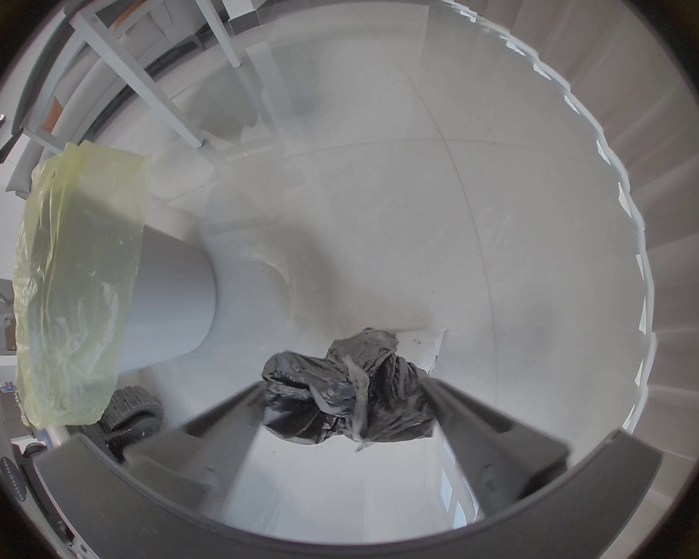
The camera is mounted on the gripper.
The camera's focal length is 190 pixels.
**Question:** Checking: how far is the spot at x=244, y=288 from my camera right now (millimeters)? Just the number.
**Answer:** 261

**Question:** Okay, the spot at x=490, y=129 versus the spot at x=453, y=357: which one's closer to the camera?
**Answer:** spot at x=453, y=357

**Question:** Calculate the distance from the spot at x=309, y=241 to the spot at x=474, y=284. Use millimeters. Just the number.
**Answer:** 235

